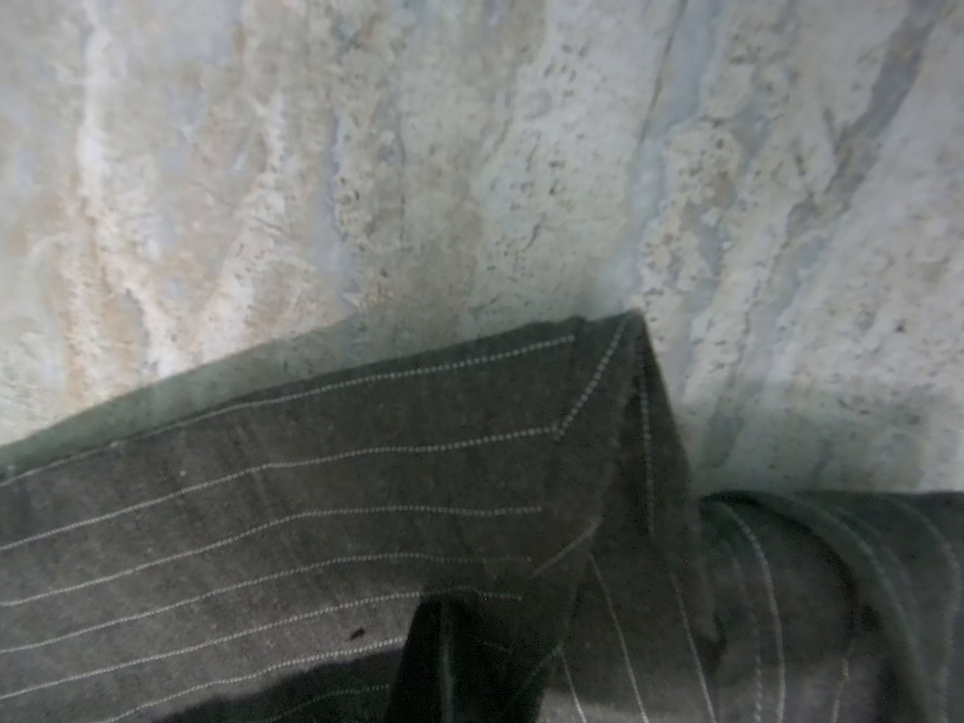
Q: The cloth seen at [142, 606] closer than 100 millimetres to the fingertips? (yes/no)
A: Yes
